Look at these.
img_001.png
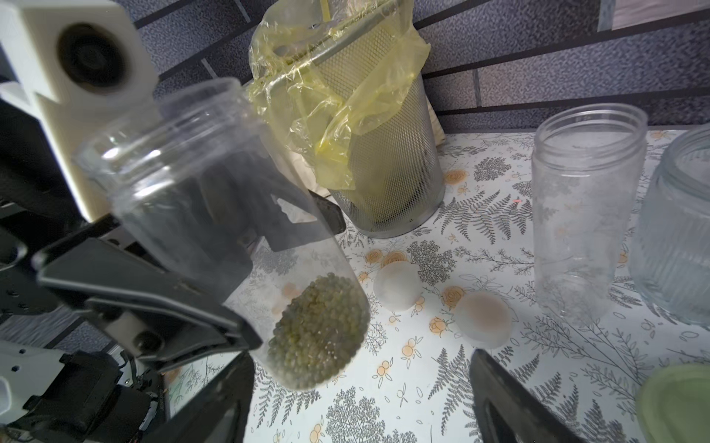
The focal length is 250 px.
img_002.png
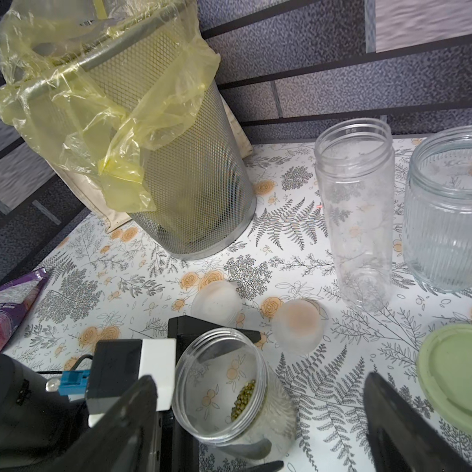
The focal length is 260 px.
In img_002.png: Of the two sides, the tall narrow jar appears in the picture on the right.
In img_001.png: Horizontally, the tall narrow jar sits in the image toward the right.
